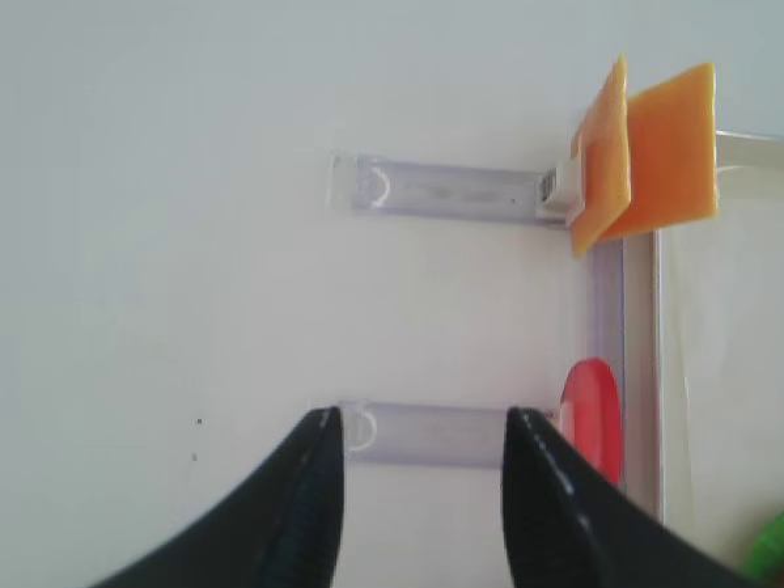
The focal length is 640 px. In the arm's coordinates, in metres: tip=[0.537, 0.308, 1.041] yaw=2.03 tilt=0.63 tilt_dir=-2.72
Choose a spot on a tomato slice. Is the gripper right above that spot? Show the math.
Tomato slice: pixel (593, 417)
Where the gripper would land: (405, 447)
Offset right in the image ≈ 0.091 m
Offset up in the image ≈ 0.013 m
Image right, in the arm's axes = (cos(yaw), sin(yaw)) = (cos(2.03), sin(2.03)) = (-0.443, 0.896)
Image up, in the arm's axes = (-sin(yaw), cos(yaw)) = (-0.896, -0.443)
Move = offset right * image right + offset up * image up = 0.091 * (-0.443, 0.896) + 0.013 * (-0.896, -0.443) = (-0.052, 0.076) m
Goal = tip + move = (0.537, 0.308) + (-0.052, 0.076) = (0.485, 0.384) m
Length of the move = sqrt((-0.052)^2 + 0.076^2) = 0.092 m
Lined up (within 0.02 m)? 0.092 >= 0.02, so no
